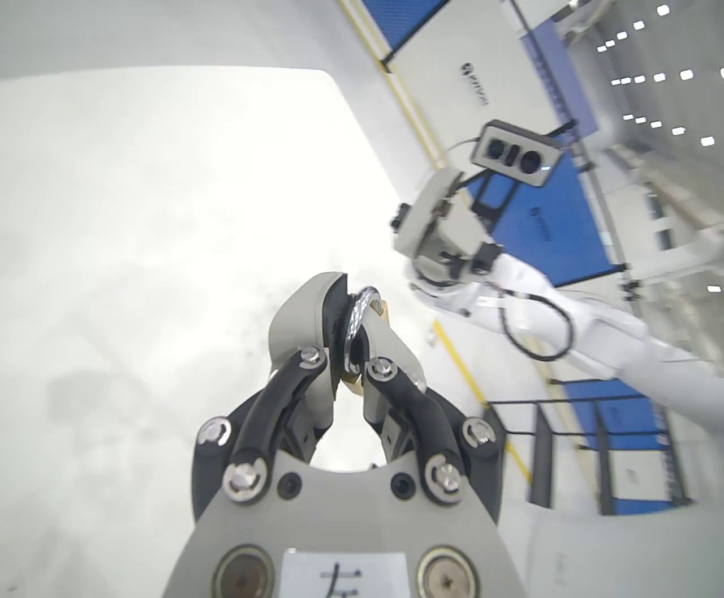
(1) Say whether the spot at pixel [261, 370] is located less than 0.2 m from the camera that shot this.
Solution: nope
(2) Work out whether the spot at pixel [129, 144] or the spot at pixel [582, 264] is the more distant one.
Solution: spot at pixel [582, 264]
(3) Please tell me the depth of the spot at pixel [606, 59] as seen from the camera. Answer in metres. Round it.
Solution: 3.6
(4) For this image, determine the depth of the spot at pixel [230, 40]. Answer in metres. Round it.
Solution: 1.3
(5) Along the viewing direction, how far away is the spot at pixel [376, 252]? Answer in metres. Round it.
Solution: 0.5
